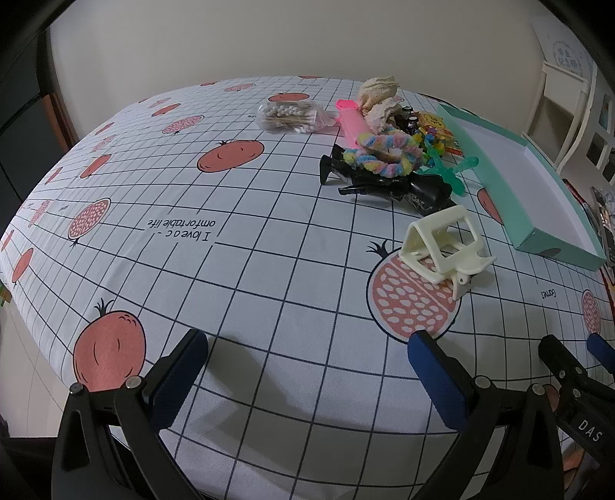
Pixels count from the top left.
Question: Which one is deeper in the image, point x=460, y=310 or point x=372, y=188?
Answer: Point x=372, y=188

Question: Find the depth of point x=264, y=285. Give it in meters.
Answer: 0.130 m

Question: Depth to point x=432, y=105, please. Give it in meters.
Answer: 0.382 m

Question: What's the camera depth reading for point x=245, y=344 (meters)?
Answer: 0.111 m

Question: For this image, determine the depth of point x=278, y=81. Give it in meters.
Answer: 0.419 m

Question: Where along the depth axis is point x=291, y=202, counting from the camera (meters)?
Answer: 0.168 m

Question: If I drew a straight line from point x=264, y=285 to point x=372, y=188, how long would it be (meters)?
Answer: 0.097 m

